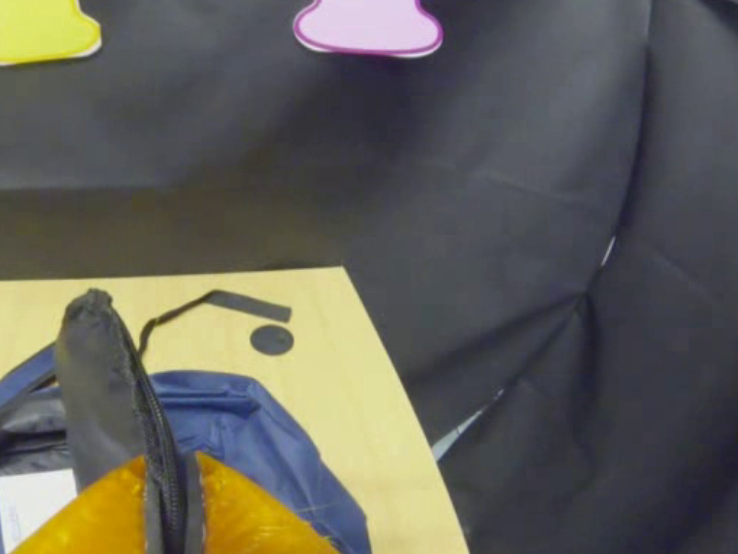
**Question:** What's the z-distance of the surface at (x=293, y=13) from the camera? A rough figure will do. Tell me briefly.
**Answer:** Estimated at 46 centimetres.

**Question:** Is the distance from the camera to the surface at (x=282, y=380) greater than the distance to the surface at (x=241, y=400)?
**Answer:** Yep.

**Question:** How far does the surface at (x=234, y=176) lie from the point of view of this shot? A rough figure will do. Tell me briefly.
**Answer:** About 58 centimetres.

**Question:** So how far away from us is the surface at (x=458, y=44) in this picture? A rough figure will do. Tell me briefly.
**Answer:** Maybe 53 centimetres.

**Question:** Which is farther from the spot the photo was taken from, the surface at (x=405, y=422) or the surface at (x=351, y=280)? Answer in a sentence.
**Answer:** The surface at (x=351, y=280) lies farther out.

**Question:** Straight-line distance, the surface at (x=282, y=380) to the surface at (x=458, y=44)? A rough figure will do. Tell me briefly.
**Answer:** Somewhere around 52 centimetres.

